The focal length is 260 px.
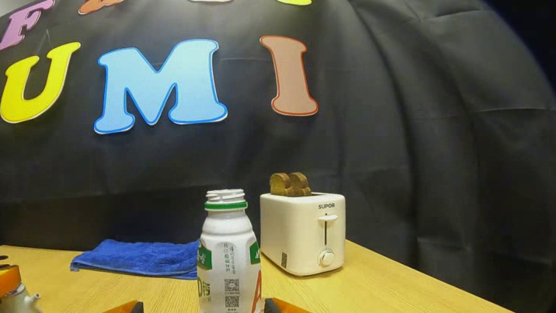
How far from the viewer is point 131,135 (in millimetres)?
540

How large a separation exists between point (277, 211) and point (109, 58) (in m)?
0.66

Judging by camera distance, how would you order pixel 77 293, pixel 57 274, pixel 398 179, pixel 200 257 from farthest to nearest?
pixel 398 179 > pixel 57 274 > pixel 77 293 > pixel 200 257

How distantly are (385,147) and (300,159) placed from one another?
10.90 inches

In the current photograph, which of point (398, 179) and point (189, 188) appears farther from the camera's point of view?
point (398, 179)

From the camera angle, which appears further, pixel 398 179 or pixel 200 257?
pixel 398 179

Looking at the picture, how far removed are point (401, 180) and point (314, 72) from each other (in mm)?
436

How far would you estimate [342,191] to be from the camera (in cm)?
69.7

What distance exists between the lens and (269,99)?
26.18 inches

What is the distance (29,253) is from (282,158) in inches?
31.27

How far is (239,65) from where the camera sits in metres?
0.66

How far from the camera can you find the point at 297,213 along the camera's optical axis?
41.6 centimetres

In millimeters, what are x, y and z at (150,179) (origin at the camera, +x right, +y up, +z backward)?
(-310, -57, -543)

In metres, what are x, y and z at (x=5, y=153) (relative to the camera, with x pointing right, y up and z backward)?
(-0.797, 0.068, -0.402)

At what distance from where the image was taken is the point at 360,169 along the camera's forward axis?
70.1 cm

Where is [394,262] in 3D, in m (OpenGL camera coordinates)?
(0.278, -0.238, -0.459)

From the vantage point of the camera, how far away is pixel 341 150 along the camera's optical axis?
2.341 feet

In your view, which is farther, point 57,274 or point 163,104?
point 163,104

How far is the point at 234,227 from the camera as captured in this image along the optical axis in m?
0.19

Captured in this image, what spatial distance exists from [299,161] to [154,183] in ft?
1.26

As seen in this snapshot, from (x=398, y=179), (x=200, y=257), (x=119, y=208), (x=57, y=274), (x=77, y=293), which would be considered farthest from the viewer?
(x=398, y=179)

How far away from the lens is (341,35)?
76.2cm

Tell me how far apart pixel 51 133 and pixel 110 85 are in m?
0.23
